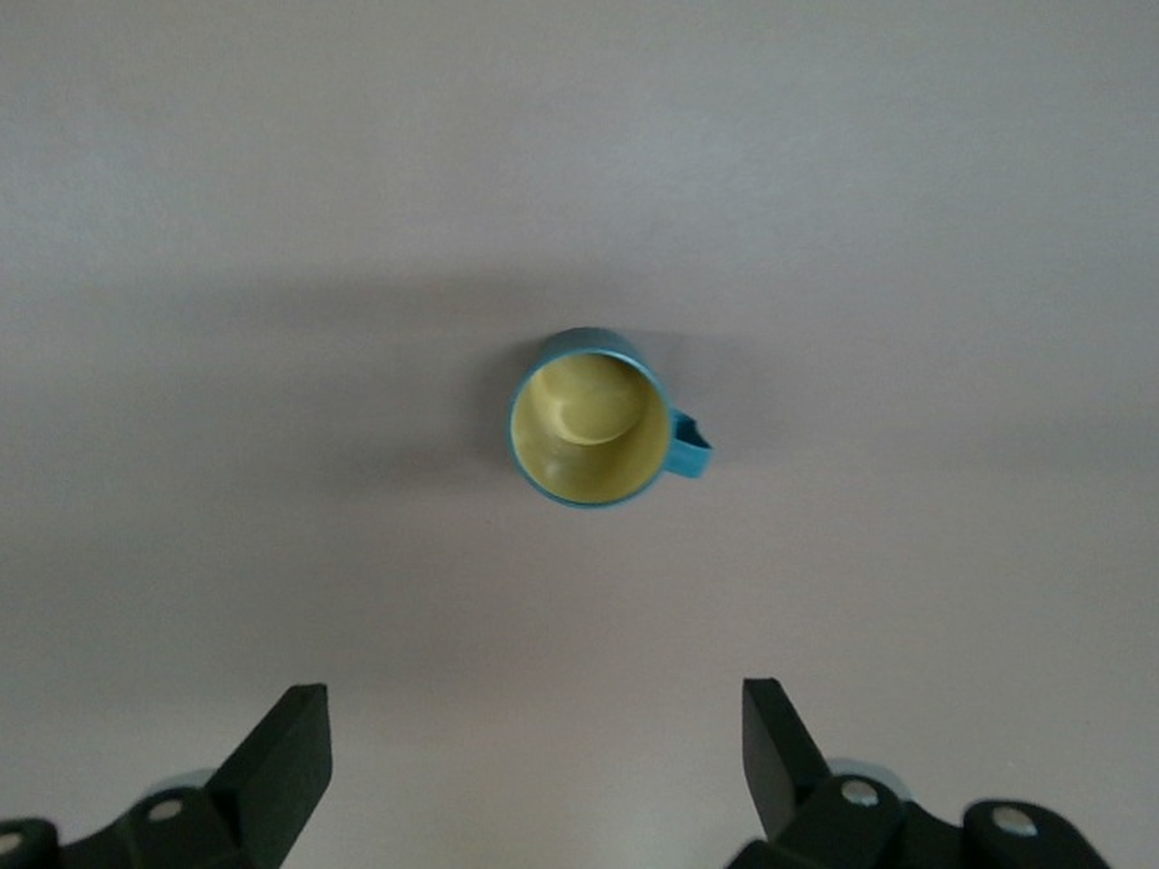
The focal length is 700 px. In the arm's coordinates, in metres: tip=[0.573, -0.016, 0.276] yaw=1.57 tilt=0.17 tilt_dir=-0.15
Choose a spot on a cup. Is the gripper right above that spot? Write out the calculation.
Cup: at (598, 429)
Going straight down, the gripper lands at: (572, 407)
Gap right in the picture ≈ 0.016 m
Gap up in the picture ≈ -0.014 m
Picture right, in the arm's axes = (cos(yaw), sin(yaw)) = (cos(1.57), sin(1.57)) = (0.001, 1.000)
Picture up, in the arm's axes = (-sin(yaw), cos(yaw)) = (-1.000, 0.001)
Move = gap right · picture right + gap up · picture up = 0.016 · (0.001, 1.000) + (-0.014) · (-1.000, 0.001) = (0.014, 0.016) m
Goal = tip + move = (0.573, -0.016) + (0.014, 0.016) = (0.587, 0.000) m
Distance to move = √(0.014² + 0.016²) = 0.021 m
Lined up (within 0.02 m)? 0.021 ≥ 0.02, so no
